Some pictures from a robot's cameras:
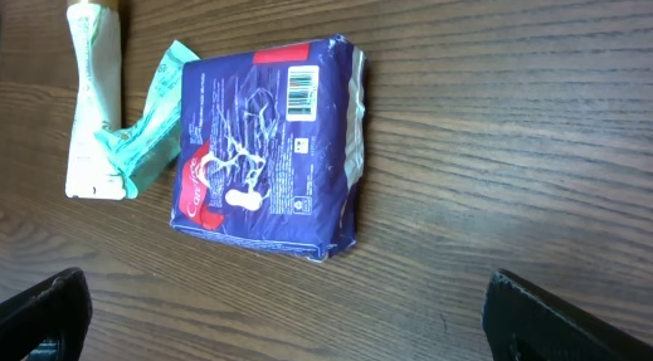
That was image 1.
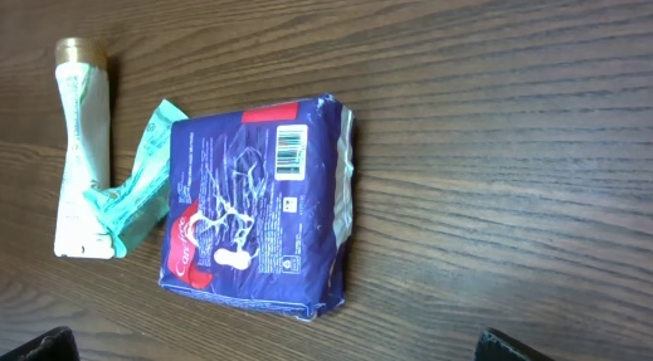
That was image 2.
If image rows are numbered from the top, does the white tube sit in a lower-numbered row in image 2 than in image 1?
no
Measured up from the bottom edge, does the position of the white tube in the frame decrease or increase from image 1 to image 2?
decrease
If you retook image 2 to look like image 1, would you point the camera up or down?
down
